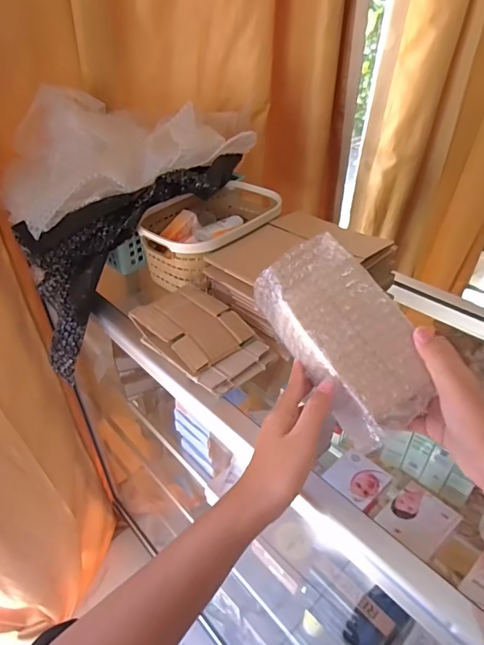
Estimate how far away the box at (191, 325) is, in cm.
55.2
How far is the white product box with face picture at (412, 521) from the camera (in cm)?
54.9
